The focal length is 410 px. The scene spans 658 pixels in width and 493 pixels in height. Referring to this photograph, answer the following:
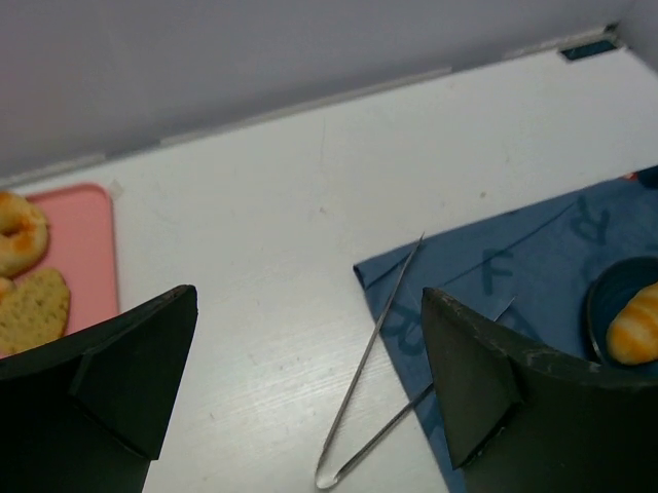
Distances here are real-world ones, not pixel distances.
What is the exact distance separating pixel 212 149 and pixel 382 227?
25.5 centimetres

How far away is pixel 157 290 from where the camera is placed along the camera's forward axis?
446 millimetres

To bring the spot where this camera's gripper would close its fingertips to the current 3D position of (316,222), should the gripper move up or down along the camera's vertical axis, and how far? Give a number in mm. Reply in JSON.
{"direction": "up", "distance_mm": 51}

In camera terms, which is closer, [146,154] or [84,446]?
[84,446]

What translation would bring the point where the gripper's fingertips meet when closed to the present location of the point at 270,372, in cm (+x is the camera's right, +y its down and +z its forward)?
(-4.5, 10.5, 25.4)

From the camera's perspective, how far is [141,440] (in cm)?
10.6

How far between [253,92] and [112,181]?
0.224 metres

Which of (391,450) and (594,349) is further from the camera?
(594,349)

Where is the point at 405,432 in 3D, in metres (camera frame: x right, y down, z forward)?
(0.079, 0.171, 0.377)

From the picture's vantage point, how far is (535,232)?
1.583 feet

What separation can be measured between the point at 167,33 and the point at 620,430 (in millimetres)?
530

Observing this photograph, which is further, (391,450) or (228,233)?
(228,233)

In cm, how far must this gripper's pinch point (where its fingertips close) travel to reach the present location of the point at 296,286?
30.2

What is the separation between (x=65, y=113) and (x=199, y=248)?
0.240m

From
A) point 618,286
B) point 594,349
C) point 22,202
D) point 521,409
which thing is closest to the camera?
point 521,409

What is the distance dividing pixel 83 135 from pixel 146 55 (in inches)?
5.63

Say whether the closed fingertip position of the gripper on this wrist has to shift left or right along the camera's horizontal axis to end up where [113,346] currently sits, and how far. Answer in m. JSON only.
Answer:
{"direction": "left", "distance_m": 0.043}

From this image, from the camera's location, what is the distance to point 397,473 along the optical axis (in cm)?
36.0

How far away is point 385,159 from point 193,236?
0.267m

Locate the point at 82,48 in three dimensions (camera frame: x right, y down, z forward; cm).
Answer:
(-26.0, -22.0, 43.5)

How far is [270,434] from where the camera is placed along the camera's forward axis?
1.232 ft

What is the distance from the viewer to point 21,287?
41.2 centimetres

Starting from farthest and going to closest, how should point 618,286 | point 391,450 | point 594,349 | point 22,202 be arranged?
point 22,202
point 618,286
point 594,349
point 391,450

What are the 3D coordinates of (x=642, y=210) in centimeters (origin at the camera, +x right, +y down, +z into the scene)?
(40.1, -5.1, 49.9)

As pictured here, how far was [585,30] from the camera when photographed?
699mm

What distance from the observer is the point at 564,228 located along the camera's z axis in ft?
1.592

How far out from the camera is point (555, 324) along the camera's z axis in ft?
1.401
